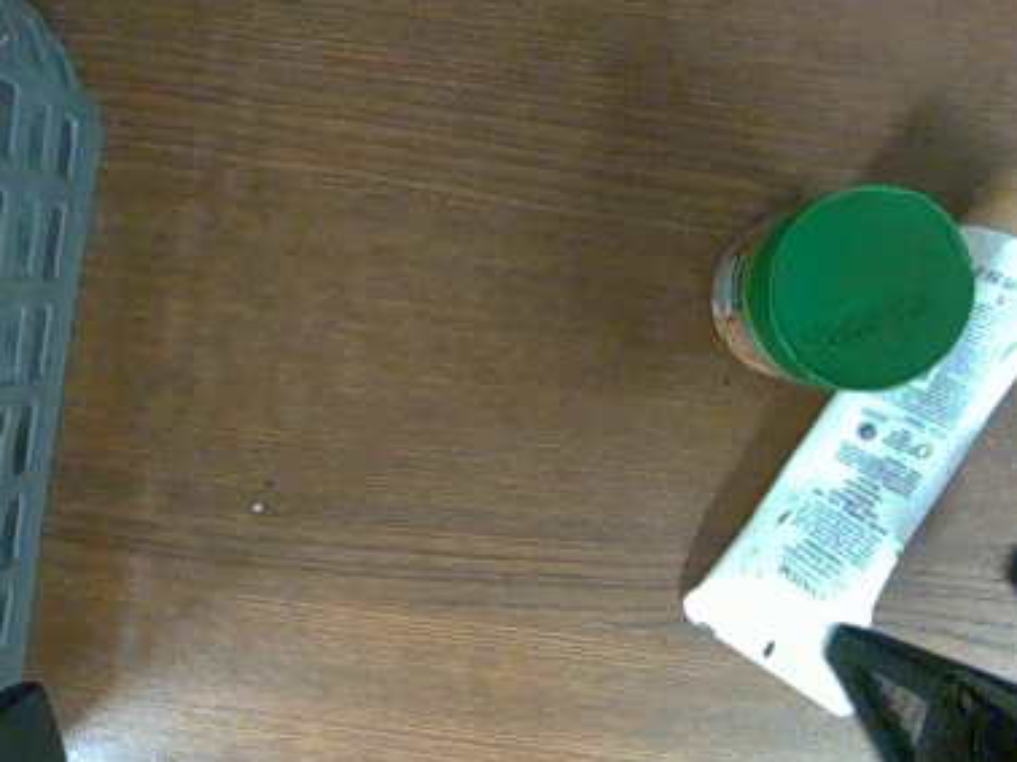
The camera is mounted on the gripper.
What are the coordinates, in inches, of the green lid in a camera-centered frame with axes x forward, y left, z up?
(10.9, -4.5, 1.9)
